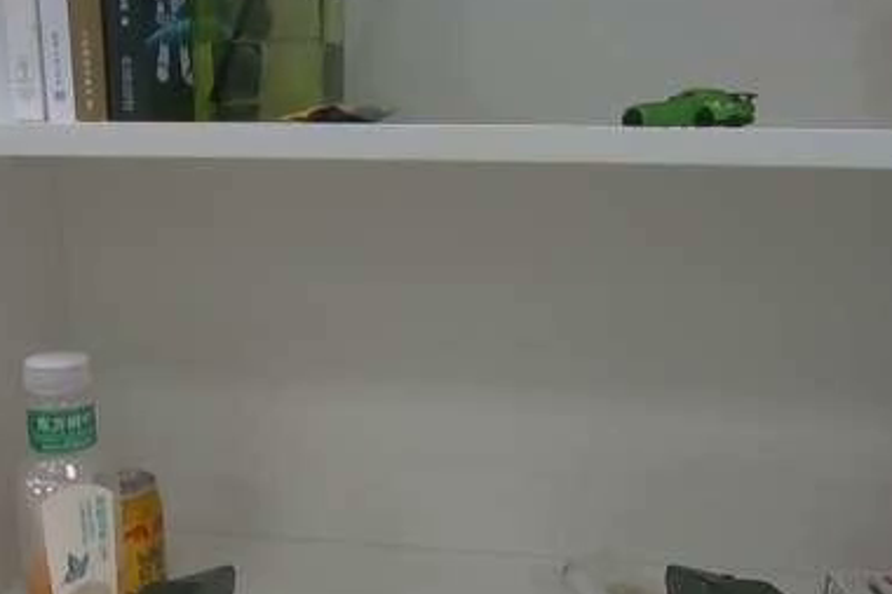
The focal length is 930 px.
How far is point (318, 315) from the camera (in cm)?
74.9
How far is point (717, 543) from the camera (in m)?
0.745
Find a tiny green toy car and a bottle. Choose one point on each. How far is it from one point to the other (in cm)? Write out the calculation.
Tiny green toy car: at (695, 106), depth ~ 54.7 cm
Bottle: at (69, 541), depth ~ 57.3 cm
Offset across the image ~ 46.4 cm
Depth offset = 57.3 - 54.7 = 2.6 cm
Straight-line distance = sqrt(offset across the image**2 + depth offset**2) = sqrt(46.4**2 + 2.6**2) = 46.5 cm
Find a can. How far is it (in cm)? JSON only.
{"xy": [144, 524], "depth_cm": 66.6}
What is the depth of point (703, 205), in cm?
68.4
